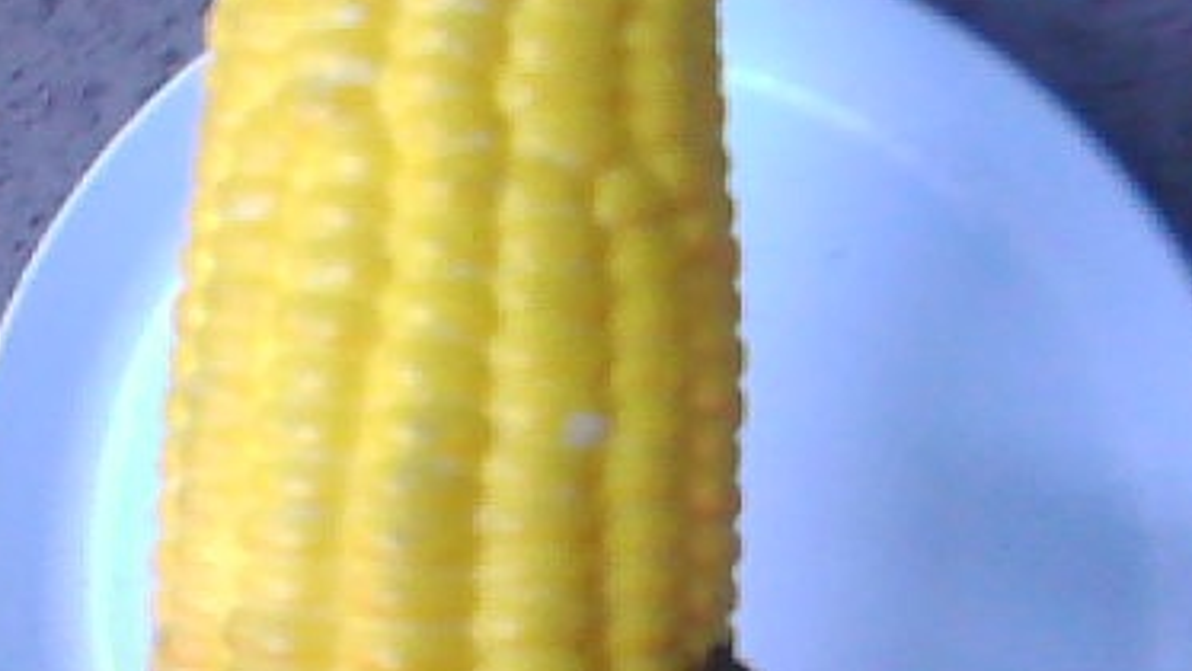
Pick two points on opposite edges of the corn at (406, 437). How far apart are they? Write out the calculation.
Actual span ≈ 3.8 cm
Edges: (169, 432), (732, 445)
Apparent span = √((732 - 169)² + (445 - 432)²) = 563 px
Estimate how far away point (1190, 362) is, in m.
0.18
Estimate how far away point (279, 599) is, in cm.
9.6
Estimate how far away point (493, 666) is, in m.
0.09
